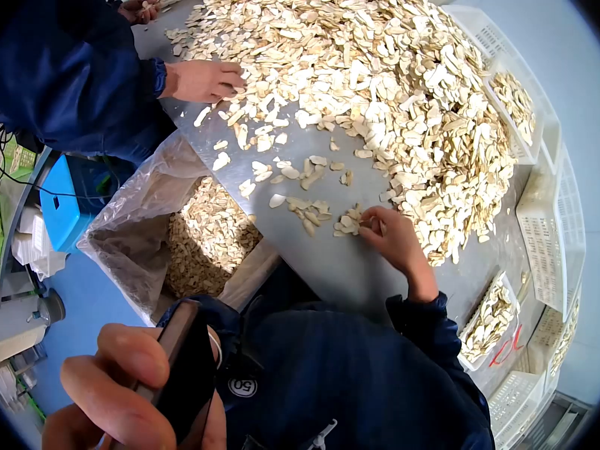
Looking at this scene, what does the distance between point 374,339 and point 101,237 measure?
2.514ft

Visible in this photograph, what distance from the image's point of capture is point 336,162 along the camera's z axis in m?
0.425

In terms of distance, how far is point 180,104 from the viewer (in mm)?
390

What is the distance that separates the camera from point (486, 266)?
0.473 meters

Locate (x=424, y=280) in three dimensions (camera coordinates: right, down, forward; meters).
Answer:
(0.189, 0.085, 0.304)

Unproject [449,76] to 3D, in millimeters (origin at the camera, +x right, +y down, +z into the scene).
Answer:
(242, -238, 254)

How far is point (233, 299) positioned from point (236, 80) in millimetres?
483

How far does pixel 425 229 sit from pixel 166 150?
648mm

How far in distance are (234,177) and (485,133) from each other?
18.94 inches

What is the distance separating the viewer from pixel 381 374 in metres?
0.192

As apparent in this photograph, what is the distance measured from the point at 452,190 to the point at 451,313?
0.314 meters

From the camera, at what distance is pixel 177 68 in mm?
274

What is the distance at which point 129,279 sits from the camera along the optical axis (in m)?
0.437

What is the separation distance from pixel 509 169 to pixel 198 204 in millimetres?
977

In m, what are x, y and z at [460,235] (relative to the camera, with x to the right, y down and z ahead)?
(0.383, 0.027, 0.451)

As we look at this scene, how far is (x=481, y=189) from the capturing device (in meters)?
0.375

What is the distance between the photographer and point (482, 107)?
285mm

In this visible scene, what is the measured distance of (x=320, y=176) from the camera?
41.7 cm
